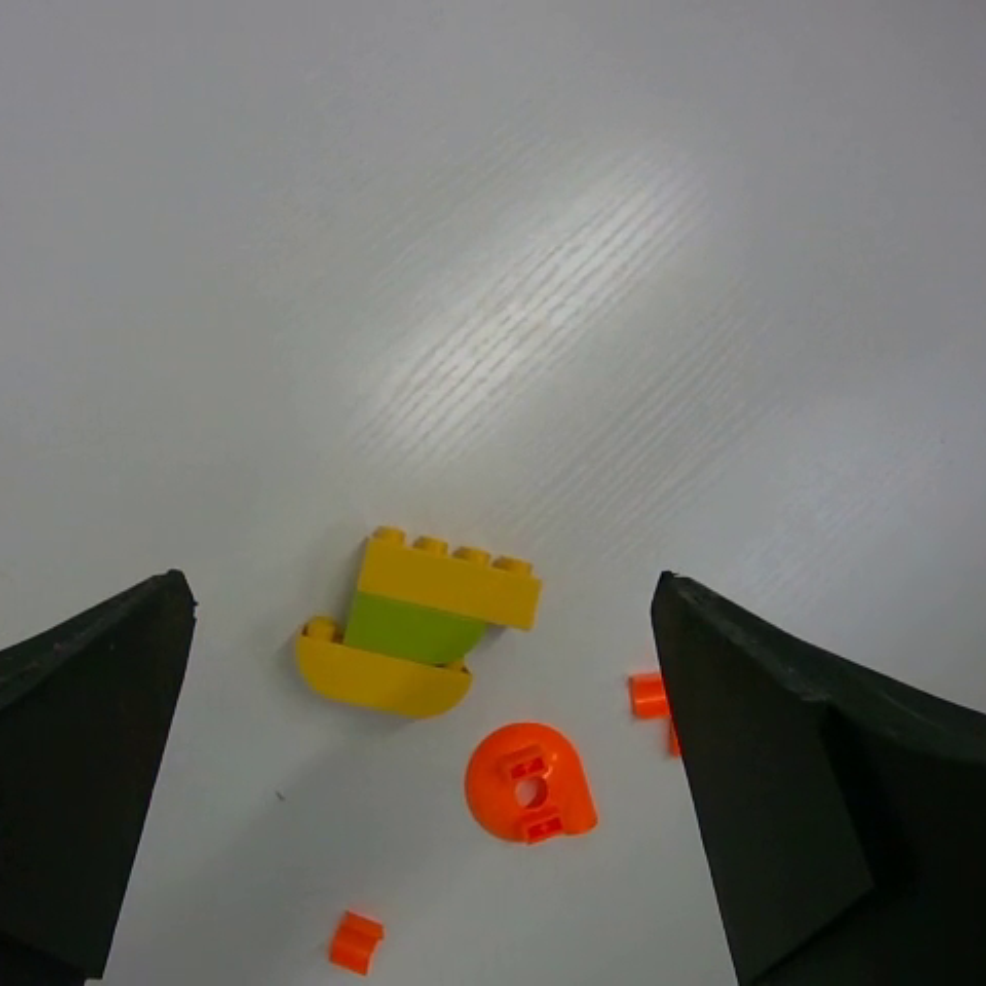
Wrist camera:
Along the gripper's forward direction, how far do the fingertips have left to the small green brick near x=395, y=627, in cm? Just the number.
6.4
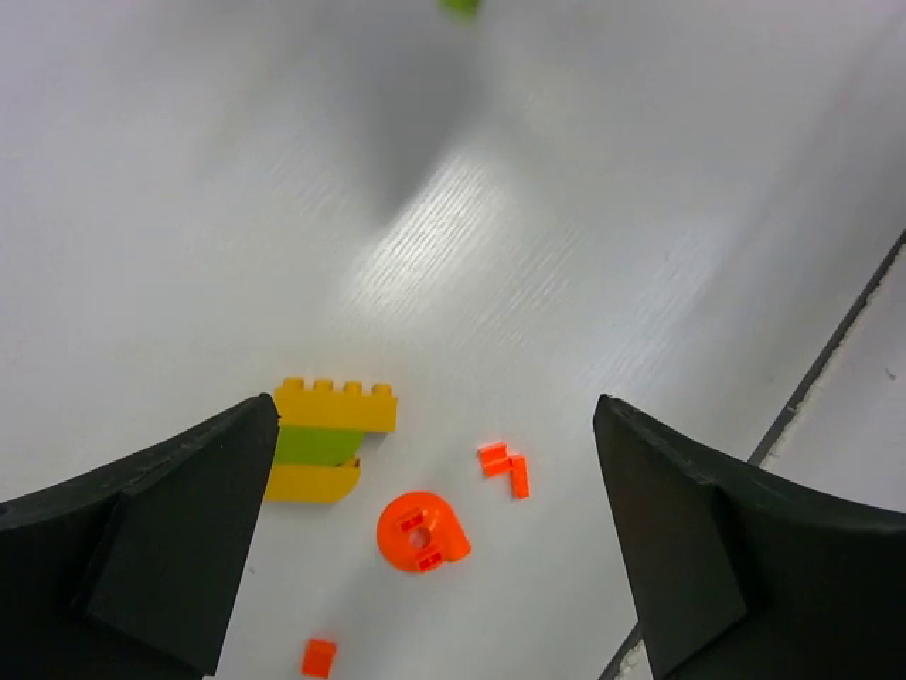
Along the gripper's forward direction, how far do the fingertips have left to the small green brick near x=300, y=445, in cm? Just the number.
6.1
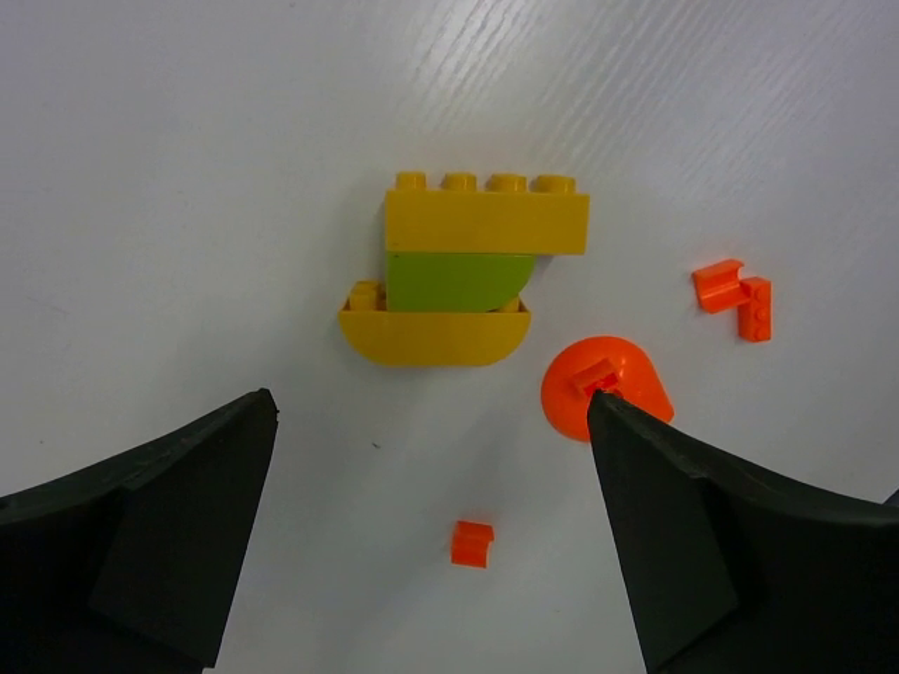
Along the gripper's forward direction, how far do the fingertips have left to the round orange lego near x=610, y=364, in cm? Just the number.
4.5
